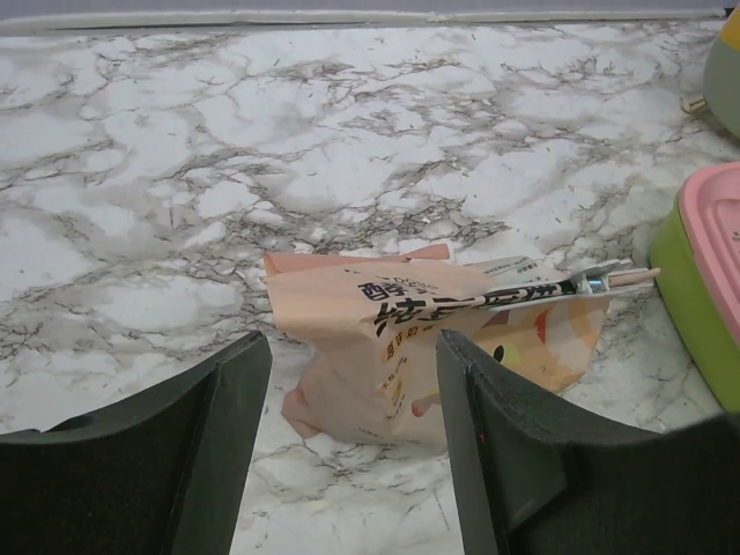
**Question:** how far behind the point at (81, 399), depth-wise, is the point at (408, 194)? [cm] No need to be exact.
**Answer:** 13 cm.

**Question:** What's the distance between the point at (408, 194) and the point at (81, 399)? [cm] No need to be exact.
**Answer:** 35 cm.

**Question:** Say the depth of the point at (282, 258). [cm] No need to be exact.
**Answer:** 27 cm.

**Question:** How far from the camera would you say the point at (479, 234) is? [cm] No need to be exact.
**Answer:** 47 cm.

**Question:** which is deeper the point at (364, 518) or the point at (533, 113)
**Answer:** The point at (533, 113).

